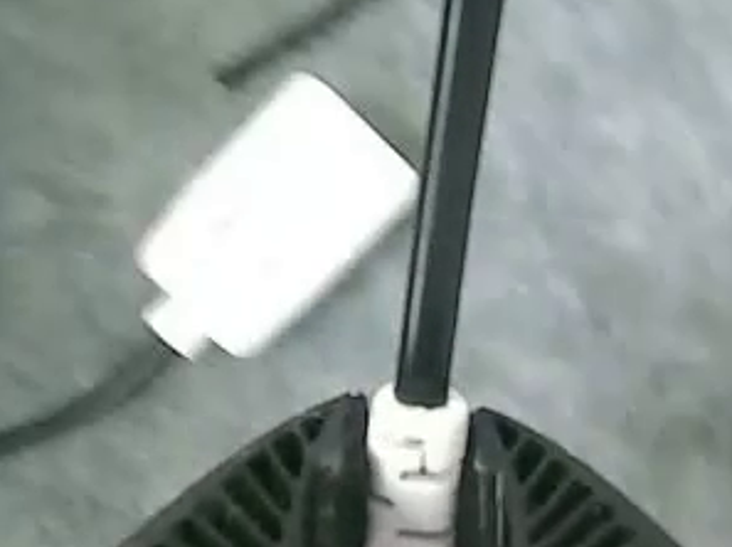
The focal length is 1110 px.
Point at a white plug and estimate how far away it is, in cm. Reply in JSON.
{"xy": [306, 186], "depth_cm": 22.2}
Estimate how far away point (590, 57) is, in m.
0.235
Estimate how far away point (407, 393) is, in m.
0.127
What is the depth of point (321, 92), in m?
0.224
